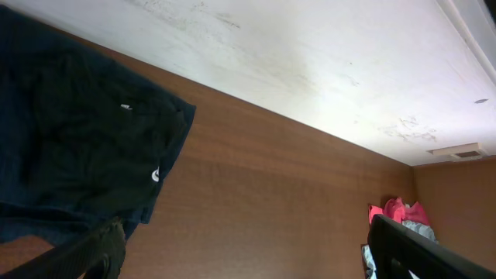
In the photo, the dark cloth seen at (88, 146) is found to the left of the gripper.
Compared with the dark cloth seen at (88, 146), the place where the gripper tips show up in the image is lower.
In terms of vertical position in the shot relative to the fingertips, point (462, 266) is further down.
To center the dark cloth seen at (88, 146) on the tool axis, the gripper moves 19.7 centimetres left and 7.0 centimetres down.
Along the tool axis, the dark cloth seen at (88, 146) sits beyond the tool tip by 20.1 centimetres.
